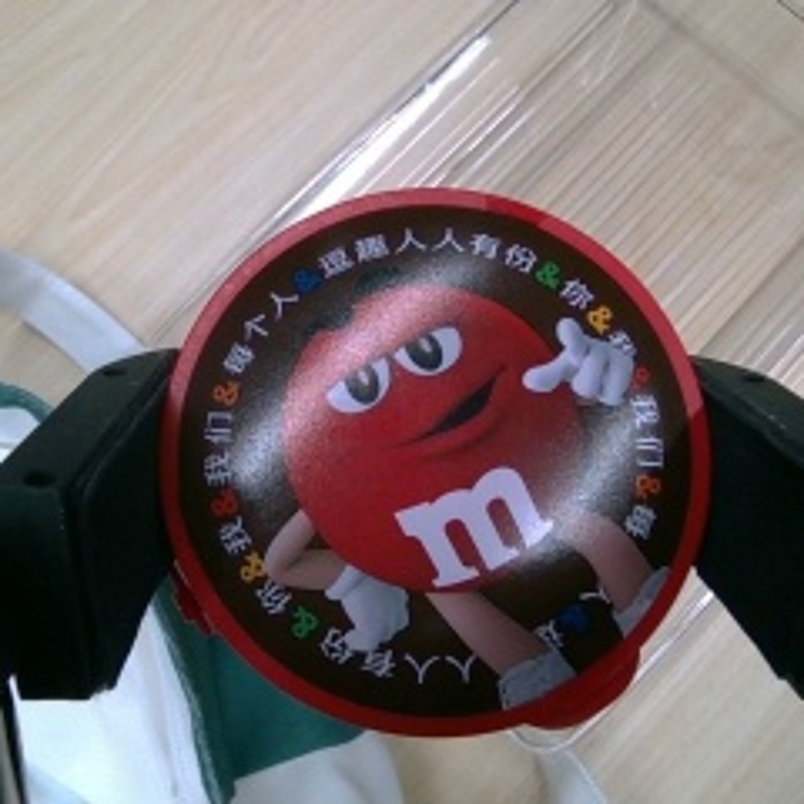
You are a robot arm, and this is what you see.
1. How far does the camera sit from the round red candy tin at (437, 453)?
Roughly 8.5 centimetres from the viewpoint.
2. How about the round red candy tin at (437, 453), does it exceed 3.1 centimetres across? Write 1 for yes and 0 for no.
1
